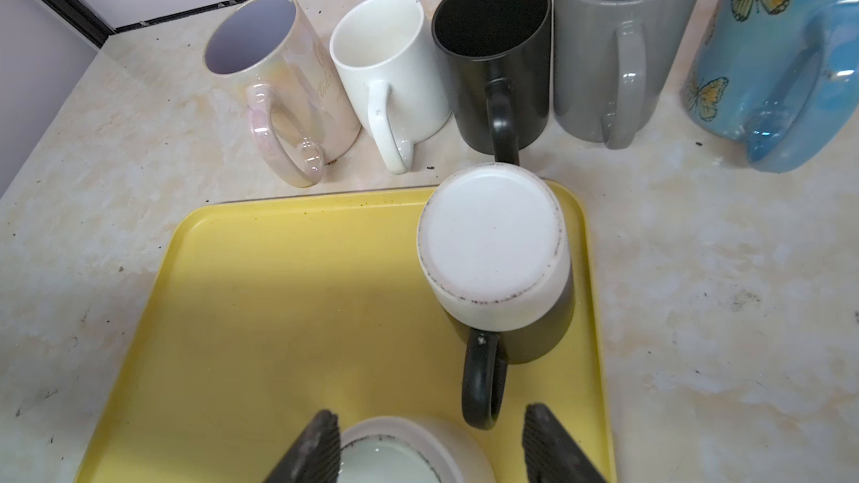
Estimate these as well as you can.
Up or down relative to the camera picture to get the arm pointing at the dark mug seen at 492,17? Up
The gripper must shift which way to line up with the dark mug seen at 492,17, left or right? Right
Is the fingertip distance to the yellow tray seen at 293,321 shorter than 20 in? Yes
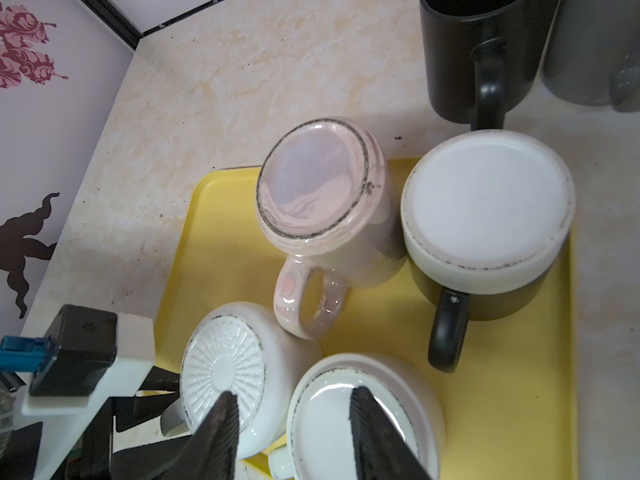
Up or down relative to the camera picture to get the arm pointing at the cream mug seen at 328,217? Up
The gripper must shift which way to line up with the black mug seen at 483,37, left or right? Right
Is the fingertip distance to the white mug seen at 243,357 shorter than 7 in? Yes
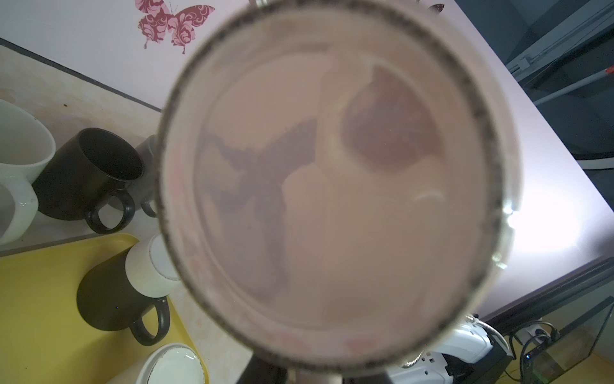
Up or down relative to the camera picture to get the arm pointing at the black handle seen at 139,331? Down
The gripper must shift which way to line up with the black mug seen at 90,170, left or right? Left
